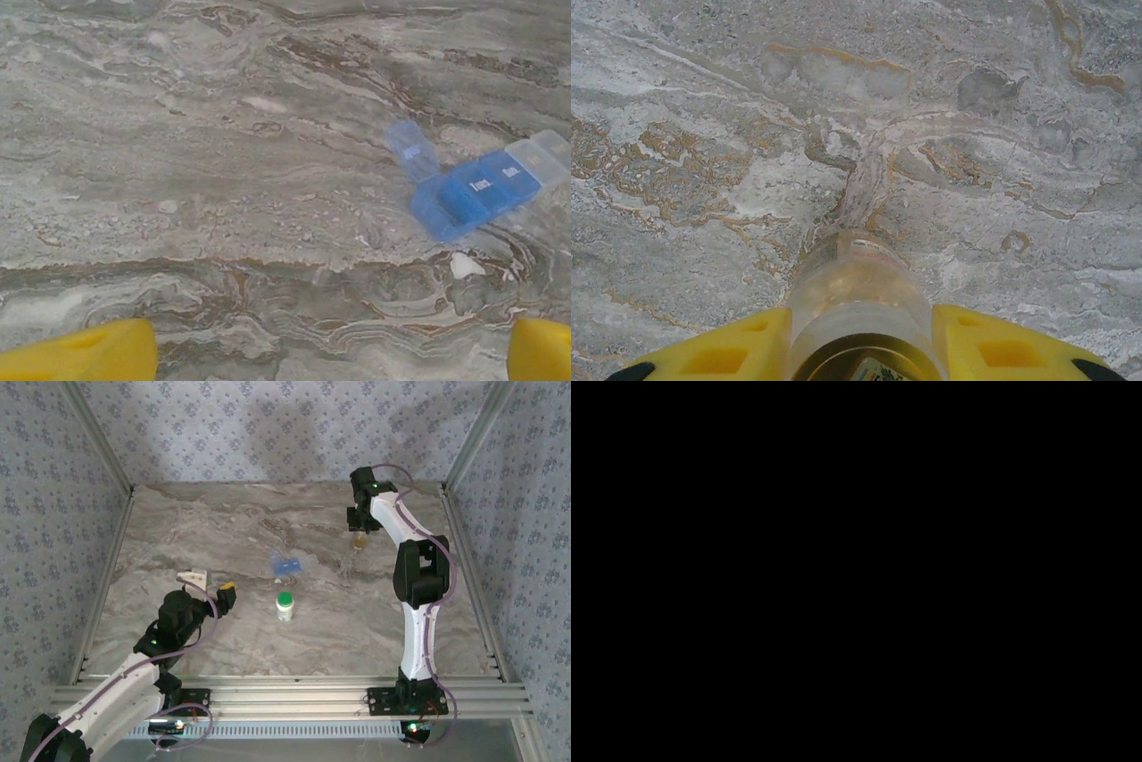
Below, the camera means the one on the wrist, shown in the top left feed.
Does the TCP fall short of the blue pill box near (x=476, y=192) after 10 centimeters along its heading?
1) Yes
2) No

1

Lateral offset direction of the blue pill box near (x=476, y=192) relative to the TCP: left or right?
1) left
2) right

2

